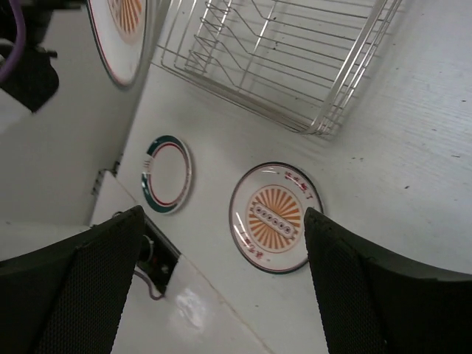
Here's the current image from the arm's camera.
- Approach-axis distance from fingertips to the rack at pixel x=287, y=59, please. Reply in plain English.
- Along where the gripper points, the separation between its tips and the rack at pixel x=287, y=59 is 38.4 centimetres.
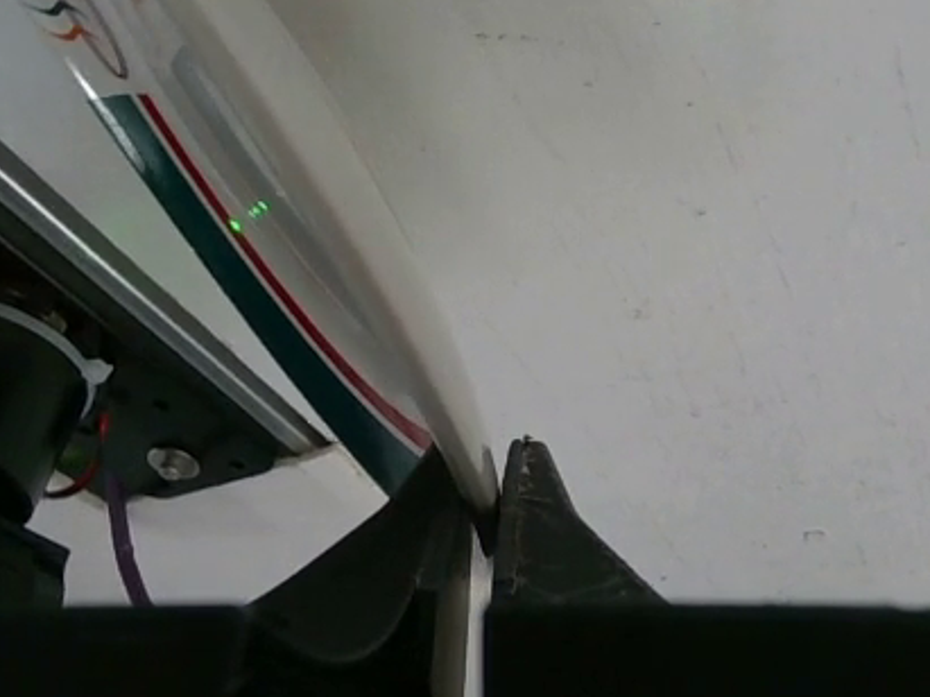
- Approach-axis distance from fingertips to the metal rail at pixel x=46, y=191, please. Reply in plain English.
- Along where the gripper points, the separation between its tips and the metal rail at pixel x=46, y=191 is 11.0 centimetres.
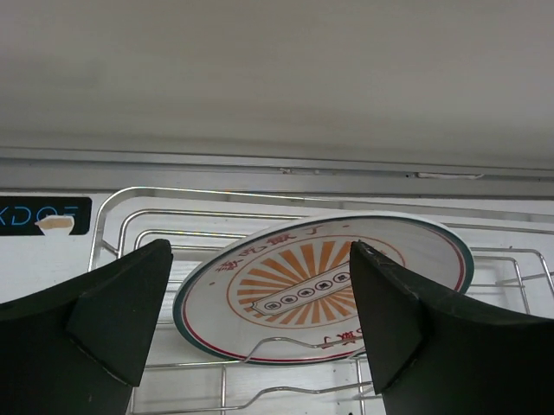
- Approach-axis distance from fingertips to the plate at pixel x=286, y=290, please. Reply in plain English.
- Along where the gripper points, the separation between its tips and the plate at pixel x=286, y=290 is 1.4 centimetres.
